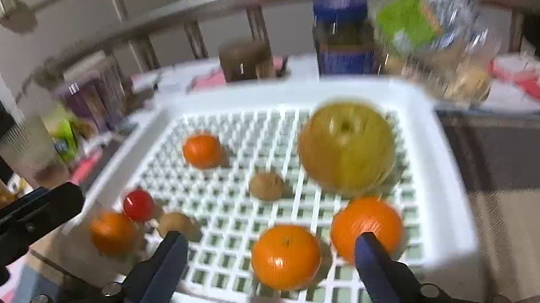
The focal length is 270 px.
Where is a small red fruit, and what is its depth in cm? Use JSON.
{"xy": [139, 205], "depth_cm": 21.0}
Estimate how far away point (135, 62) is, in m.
1.179
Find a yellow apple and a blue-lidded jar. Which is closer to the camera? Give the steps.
Yellow apple: at (346, 147), depth: about 15.6 cm
Blue-lidded jar: at (342, 36), depth: about 26.0 cm
Comparison: 15.6 < 26.0
Answer: yellow apple
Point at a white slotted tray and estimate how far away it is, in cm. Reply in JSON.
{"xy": [451, 204], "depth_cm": 14.6}
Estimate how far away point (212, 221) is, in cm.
20.9
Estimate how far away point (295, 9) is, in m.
1.330
